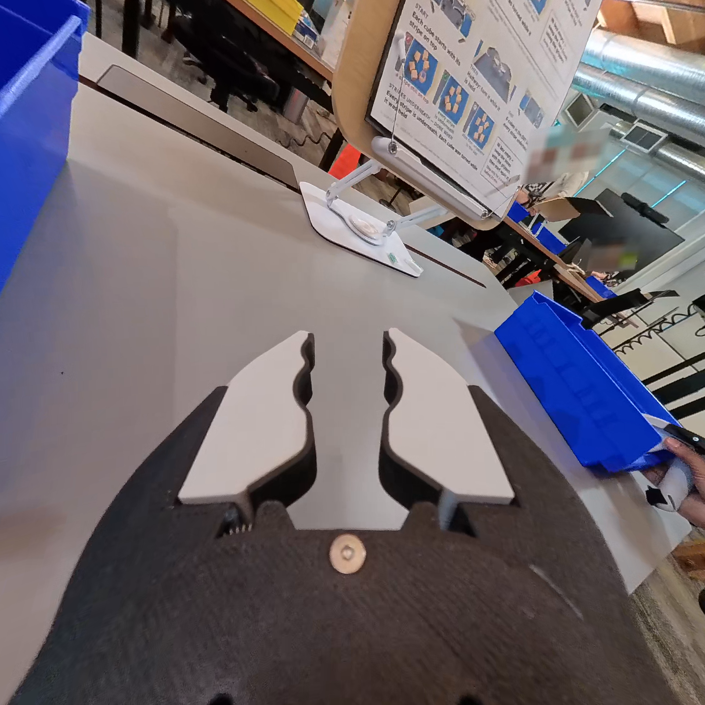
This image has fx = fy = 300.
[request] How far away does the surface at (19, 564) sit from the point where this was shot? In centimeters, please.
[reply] 11.0cm
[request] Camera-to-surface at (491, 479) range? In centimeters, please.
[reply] 6.6cm
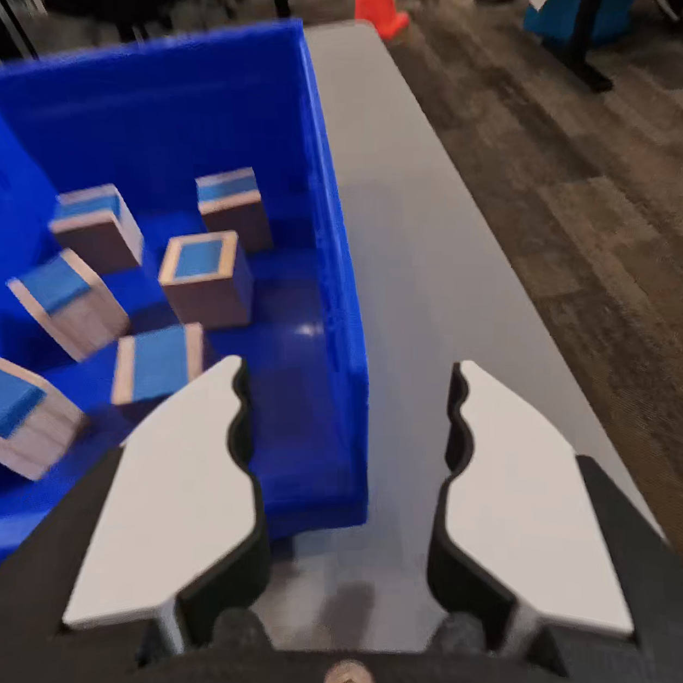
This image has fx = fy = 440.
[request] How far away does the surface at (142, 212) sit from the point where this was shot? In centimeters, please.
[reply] 36.6cm
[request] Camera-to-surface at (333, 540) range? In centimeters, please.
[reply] 18.0cm
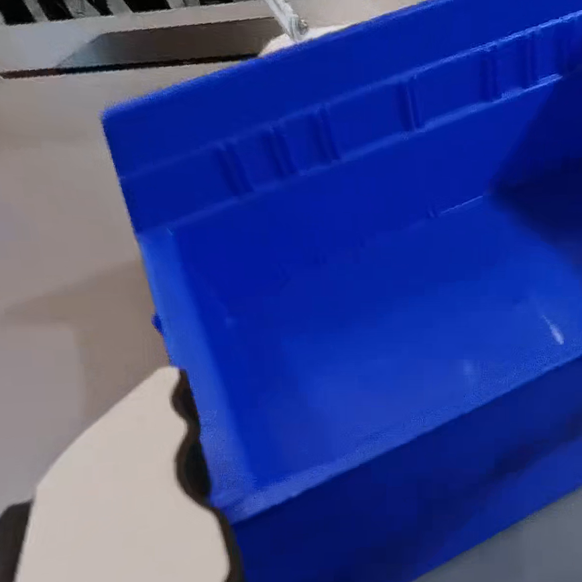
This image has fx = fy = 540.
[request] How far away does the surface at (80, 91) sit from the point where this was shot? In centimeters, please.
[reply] 64.4cm
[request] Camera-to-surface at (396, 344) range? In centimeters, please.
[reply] 25.3cm
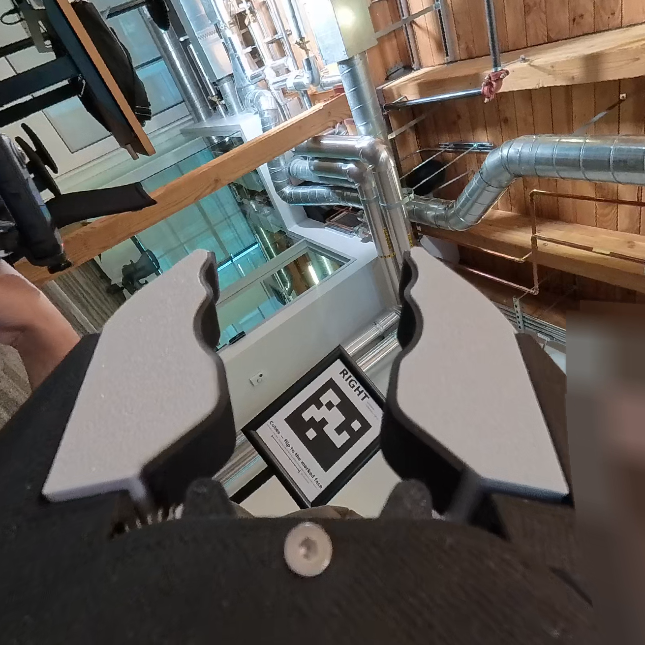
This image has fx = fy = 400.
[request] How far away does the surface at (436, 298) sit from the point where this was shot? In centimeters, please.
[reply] 10.2cm
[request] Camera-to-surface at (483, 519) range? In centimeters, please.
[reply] 6.6cm
